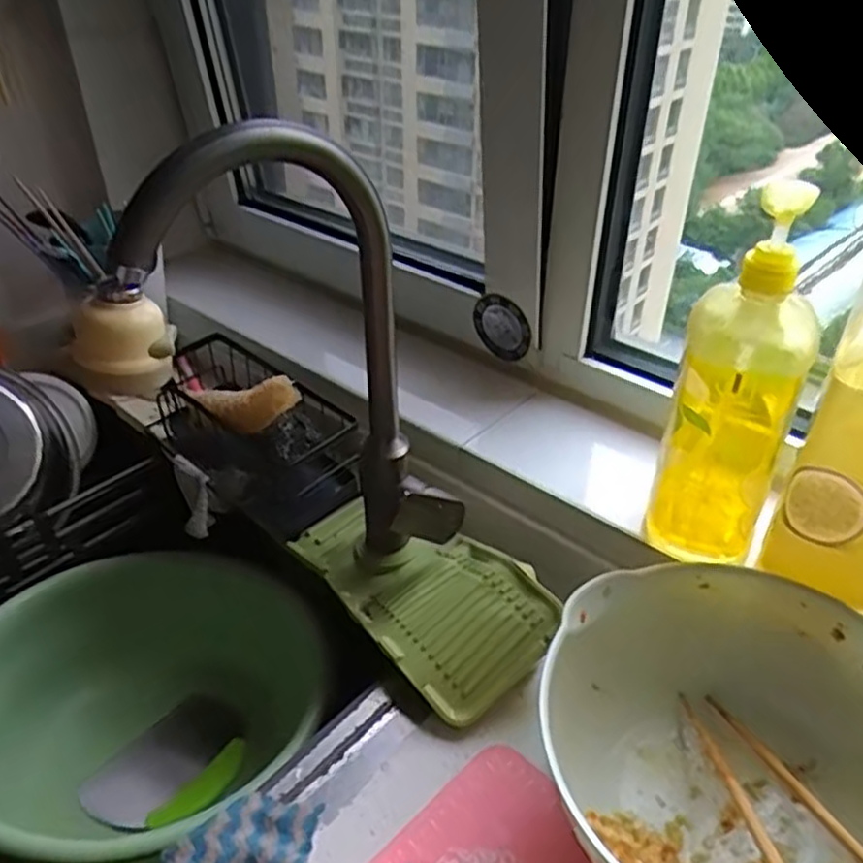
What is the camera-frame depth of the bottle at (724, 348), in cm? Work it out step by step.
Edges: (787, 179), (702, 562)
Physical size across the view ~ 28.3 cm
Apparent size = sqrt((787 - 702)**2 + (562 - 179)**2) = 392 px
Focal length ~ 740 px
Distance from the camera = focal length * physical size / apparent size = 740 * 28.3 / 392 = 53.4 cm
